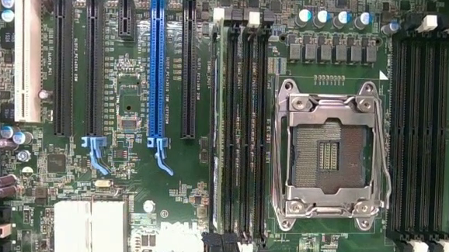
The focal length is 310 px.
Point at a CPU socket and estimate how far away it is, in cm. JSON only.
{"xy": [329, 152], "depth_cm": 20.7}
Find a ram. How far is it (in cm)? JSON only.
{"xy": [217, 113], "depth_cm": 20.4}
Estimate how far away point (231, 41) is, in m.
0.20
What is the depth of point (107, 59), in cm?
20.3
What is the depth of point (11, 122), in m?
0.20
